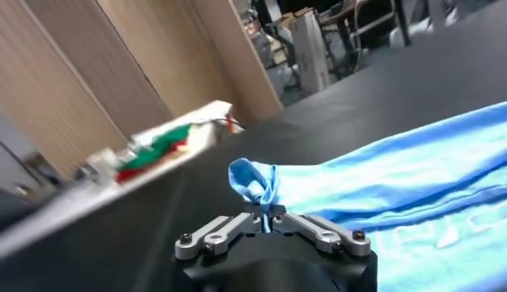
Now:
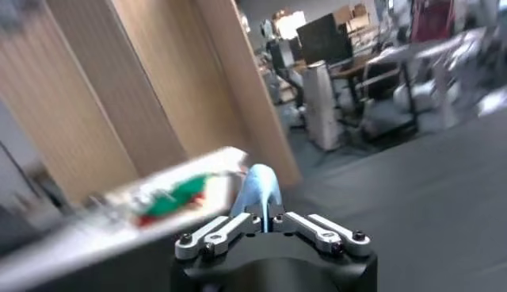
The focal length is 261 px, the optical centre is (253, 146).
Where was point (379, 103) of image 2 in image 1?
[373, 51]
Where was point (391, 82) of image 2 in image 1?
[385, 29]
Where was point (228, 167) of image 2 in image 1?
[211, 116]
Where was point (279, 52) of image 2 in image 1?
[264, 6]
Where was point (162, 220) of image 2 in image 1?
[142, 171]
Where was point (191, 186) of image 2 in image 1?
[172, 135]
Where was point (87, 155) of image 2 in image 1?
[76, 132]
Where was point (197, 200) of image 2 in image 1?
[179, 147]
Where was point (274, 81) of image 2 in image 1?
[264, 41]
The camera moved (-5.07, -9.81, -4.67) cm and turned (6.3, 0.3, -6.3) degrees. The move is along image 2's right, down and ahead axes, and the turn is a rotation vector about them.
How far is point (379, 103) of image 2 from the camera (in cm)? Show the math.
In image 1: (373, 51)
Lens distortion: small
Without the rotation = (373, 51) rotated by (-6.3, -0.3, 6.3) degrees = (376, 96)
Parallax in y = 96 - 103 = -7 px, too small to triangulate
Estimated depth: about 357.2 cm
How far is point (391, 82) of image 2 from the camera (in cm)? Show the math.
In image 1: (385, 29)
Lens distortion: small
Without the rotation = (385, 29) rotated by (-6.3, -0.3, 6.3) degrees = (388, 76)
Parallax in y = 76 - 82 = -6 px, too small to triangulate
Estimated depth: about 368.2 cm
